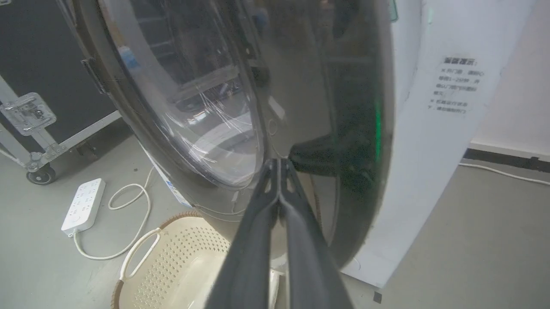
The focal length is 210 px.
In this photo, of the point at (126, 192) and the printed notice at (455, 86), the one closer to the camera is the printed notice at (455, 86).
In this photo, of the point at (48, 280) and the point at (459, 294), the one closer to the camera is the point at (459, 294).
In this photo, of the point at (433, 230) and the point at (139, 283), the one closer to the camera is the point at (139, 283).
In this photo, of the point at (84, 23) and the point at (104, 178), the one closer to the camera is the point at (84, 23).
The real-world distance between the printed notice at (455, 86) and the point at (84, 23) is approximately 47.1 centimetres.
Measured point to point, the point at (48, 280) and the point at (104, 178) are 43.6 centimetres apart.
